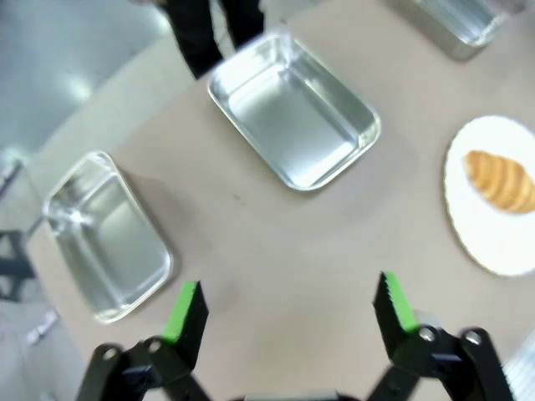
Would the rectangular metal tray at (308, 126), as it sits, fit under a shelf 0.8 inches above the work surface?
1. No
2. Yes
1

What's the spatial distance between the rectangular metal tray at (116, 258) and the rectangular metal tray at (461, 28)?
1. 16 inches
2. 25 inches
2

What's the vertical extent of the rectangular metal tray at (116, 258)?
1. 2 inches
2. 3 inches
1

